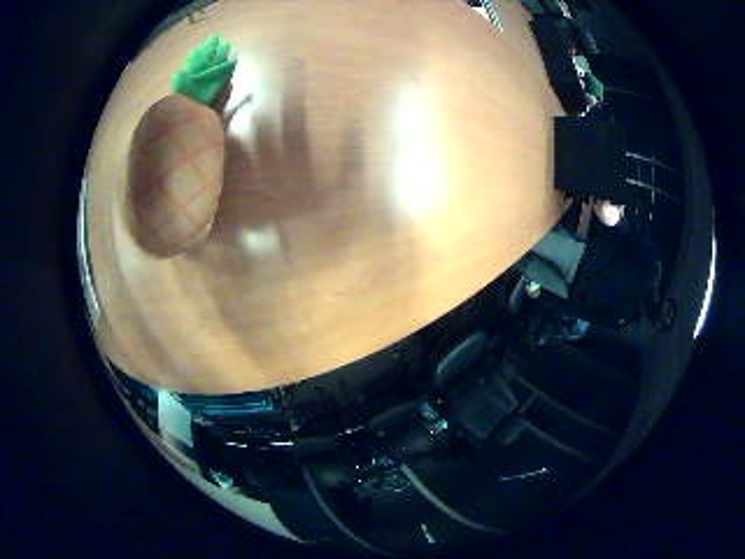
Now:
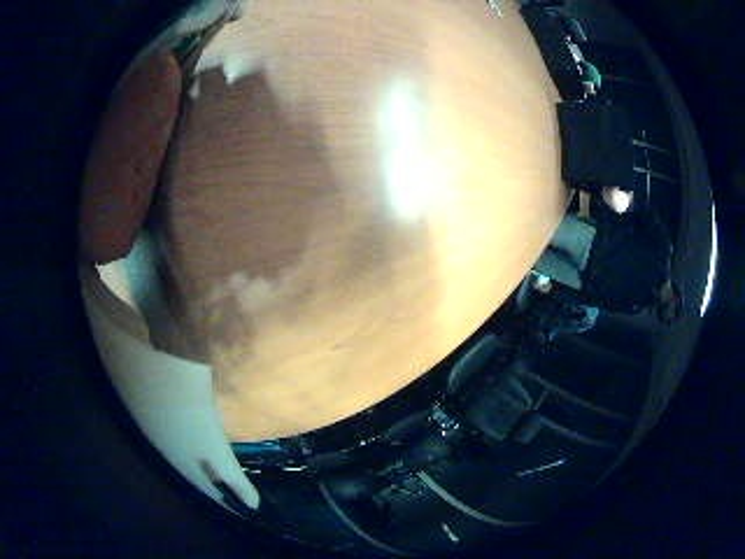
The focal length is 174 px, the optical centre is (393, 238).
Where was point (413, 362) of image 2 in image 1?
[394, 323]
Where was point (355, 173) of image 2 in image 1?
[360, 177]
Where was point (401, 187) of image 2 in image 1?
[389, 187]
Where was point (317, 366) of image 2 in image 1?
[321, 309]
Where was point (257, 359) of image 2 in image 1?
[279, 297]
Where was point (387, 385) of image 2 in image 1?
[372, 341]
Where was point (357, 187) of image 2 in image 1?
[361, 185]
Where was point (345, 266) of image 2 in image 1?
[349, 235]
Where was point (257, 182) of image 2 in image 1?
[301, 178]
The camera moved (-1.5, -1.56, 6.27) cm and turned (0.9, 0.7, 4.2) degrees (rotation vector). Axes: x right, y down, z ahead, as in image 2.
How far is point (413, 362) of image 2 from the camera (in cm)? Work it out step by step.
In image 1: (394, 323)
Lens distortion: too large to triangulate
Depth by eye ≈ 17.6 cm
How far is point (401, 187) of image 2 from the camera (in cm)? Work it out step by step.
In image 1: (389, 187)
Lens distortion: small
Without the rotation = (389, 187) rotated by (-0.9, -0.7, -4.2) degrees = (383, 190)
Shift in x = 383 − 401 = -18 px
Pixels from centre = 383 − 393 = -10 px
Depth = (focal length × move right − pixels from centre × move ahead) / shift = (174 × (-1.5) − (-10) × 6.27) / (-18) = (-261 − (-62.7)) / (-18) = -198.3 / (-18) = 11.0 cm
